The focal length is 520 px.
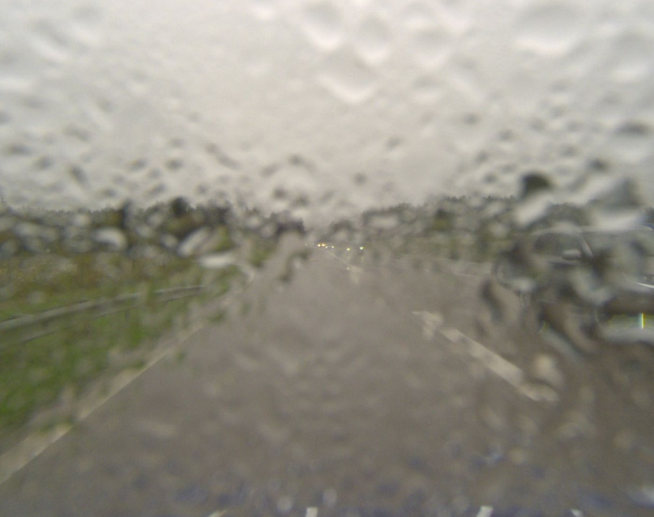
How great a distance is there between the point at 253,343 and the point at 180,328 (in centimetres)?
254

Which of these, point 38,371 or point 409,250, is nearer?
point 38,371

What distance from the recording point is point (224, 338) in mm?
9119

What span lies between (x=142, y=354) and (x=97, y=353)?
676mm

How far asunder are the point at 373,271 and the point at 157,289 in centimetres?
1049

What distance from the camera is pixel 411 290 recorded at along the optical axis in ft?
54.1

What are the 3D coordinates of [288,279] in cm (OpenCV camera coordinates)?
(-178, 93, 2320)

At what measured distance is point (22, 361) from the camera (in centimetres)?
641

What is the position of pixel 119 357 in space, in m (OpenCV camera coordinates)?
(-3.04, 1.43, 7.46)

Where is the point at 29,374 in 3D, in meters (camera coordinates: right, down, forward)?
(-3.69, 1.42, 6.30)

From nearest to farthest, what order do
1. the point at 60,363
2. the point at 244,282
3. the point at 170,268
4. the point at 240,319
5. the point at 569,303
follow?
the point at 60,363 → the point at 569,303 → the point at 240,319 → the point at 244,282 → the point at 170,268

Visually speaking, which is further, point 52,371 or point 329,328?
point 329,328

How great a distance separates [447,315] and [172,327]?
5.65 m

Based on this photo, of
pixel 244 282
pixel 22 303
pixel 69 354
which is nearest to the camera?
pixel 69 354

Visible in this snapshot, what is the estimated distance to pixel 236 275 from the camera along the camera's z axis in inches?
1038

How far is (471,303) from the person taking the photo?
491 inches

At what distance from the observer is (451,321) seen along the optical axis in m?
10.2

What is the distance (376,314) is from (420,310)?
43.6 inches

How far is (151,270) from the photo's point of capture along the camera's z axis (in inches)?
1013

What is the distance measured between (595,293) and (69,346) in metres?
8.85

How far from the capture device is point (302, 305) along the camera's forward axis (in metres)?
13.4

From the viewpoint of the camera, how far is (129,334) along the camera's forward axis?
943 cm

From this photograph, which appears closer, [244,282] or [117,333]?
[117,333]
